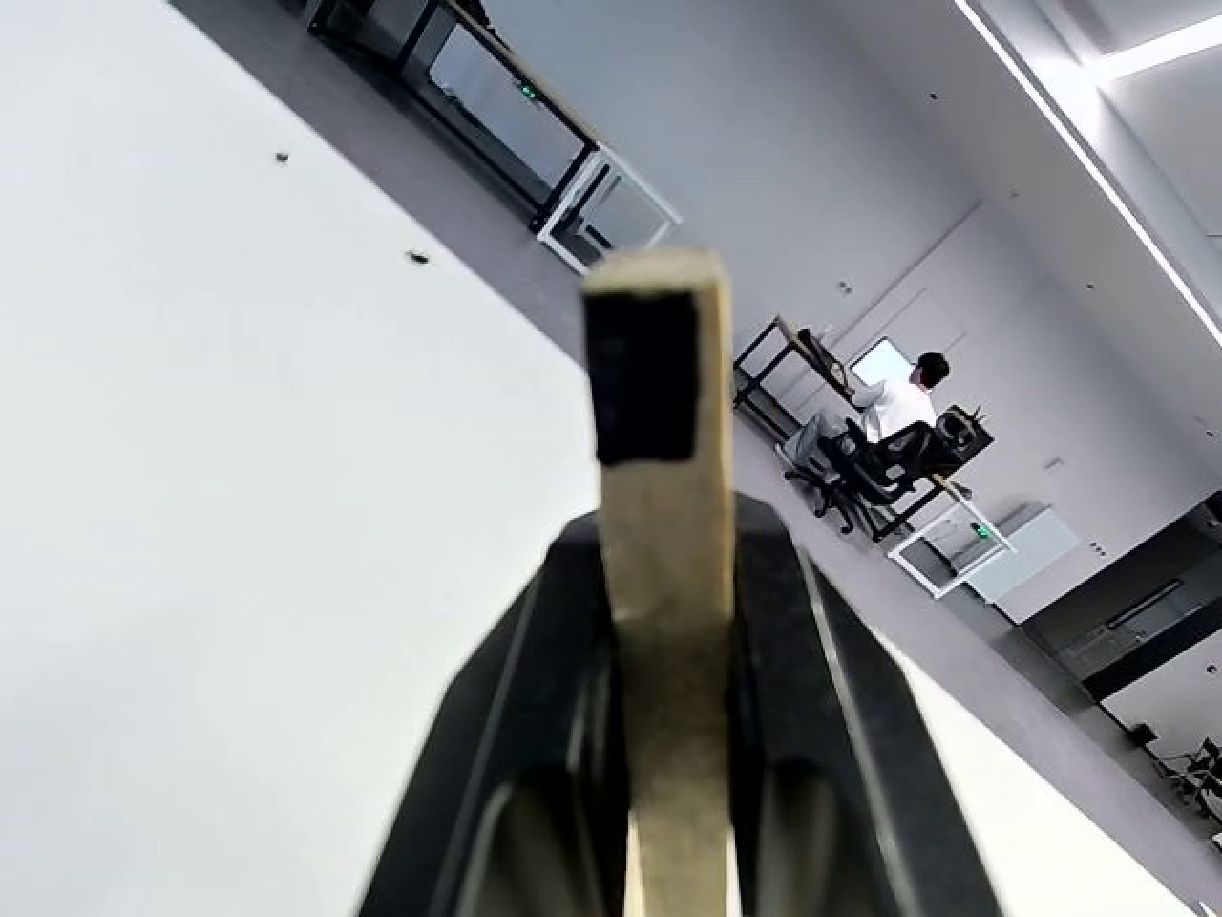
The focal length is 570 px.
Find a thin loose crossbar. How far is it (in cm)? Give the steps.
Pixel: (661, 478)
Endpoints: (606, 589), (733, 579)
Size in pixels = √((733 − 606)² + (589 − 579)²) = 127 px
Real size ≈ 1.4 cm
Distance = focal length × real size ÷ size in pixels = 570 × 1.4 ÷ 127 = 6.3 cm
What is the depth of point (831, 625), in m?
0.063
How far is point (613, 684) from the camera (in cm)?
6.3
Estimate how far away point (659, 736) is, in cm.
6.9
